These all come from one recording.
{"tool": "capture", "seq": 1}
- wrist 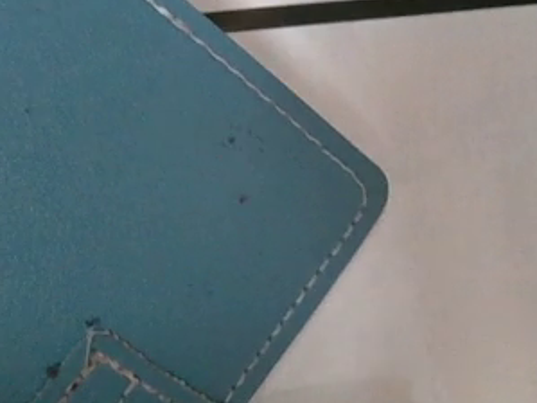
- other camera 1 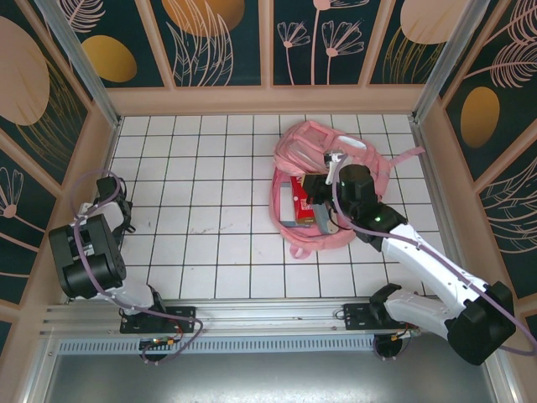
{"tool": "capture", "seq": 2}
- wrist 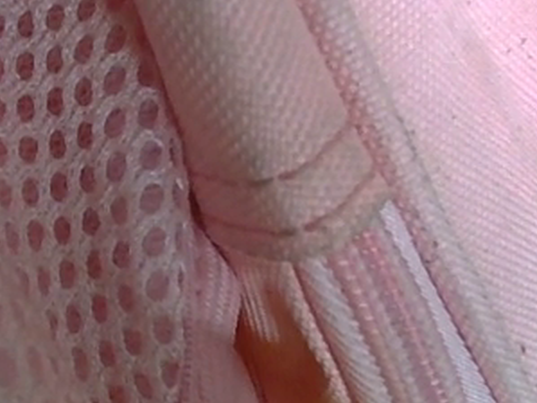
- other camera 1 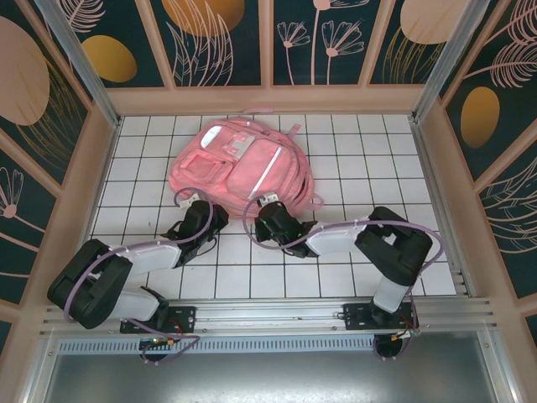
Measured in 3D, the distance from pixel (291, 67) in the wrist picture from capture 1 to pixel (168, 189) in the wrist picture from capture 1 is 3.5 centimetres.
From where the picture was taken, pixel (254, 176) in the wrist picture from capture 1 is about 10.2 centimetres away.
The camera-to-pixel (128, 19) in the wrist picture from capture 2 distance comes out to 7.9 centimetres.
